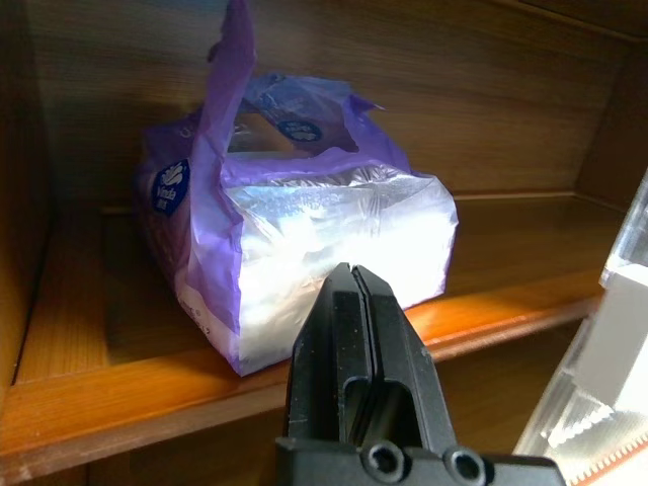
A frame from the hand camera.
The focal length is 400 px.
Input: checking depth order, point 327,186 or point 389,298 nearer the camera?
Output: point 389,298
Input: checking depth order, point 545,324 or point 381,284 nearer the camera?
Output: point 381,284
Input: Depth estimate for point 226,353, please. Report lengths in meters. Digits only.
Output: 0.115
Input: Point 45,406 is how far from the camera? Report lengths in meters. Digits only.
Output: 0.119
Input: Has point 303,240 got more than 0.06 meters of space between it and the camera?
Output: yes
